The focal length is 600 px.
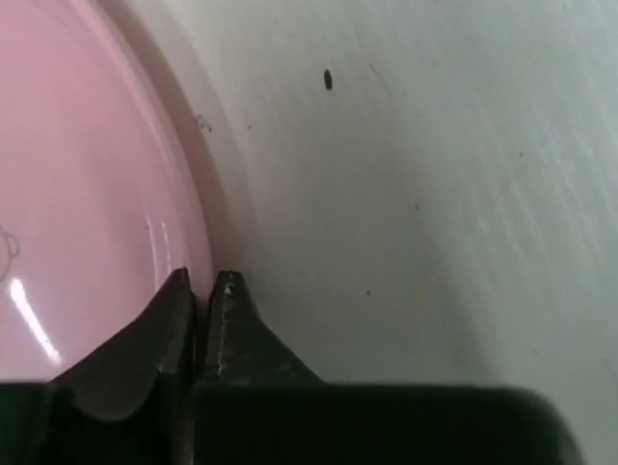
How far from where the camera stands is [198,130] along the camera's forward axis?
0.138 metres

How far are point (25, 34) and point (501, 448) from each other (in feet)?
0.484

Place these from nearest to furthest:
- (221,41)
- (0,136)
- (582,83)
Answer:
1. (582,83)
2. (221,41)
3. (0,136)

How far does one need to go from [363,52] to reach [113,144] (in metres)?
0.063

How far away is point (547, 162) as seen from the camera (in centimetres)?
11.5

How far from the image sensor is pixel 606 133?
4.35 inches

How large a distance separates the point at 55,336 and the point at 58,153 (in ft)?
0.173

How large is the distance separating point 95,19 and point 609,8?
0.338 ft

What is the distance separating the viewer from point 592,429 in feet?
0.415

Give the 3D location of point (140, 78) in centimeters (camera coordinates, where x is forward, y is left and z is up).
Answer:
(13.5, 3.9, 3.6)

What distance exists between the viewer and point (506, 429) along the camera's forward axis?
3.4cm

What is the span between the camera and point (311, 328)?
0.142m

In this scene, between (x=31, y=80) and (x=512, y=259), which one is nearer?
(x=512, y=259)

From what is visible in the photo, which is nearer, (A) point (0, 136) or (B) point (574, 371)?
(B) point (574, 371)

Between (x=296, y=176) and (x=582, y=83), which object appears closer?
(x=582, y=83)

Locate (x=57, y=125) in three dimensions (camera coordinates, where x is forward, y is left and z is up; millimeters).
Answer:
(144, 64, 27)

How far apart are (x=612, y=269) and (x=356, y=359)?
55 mm

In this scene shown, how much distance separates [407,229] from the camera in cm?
12.7

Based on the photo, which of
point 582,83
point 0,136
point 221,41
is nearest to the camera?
point 582,83

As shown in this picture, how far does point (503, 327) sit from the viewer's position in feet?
0.415

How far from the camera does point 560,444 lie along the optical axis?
0.035 meters

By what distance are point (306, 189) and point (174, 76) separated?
0.041m

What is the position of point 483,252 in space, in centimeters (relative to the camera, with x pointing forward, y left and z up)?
(12.3, -3.4, -0.4)
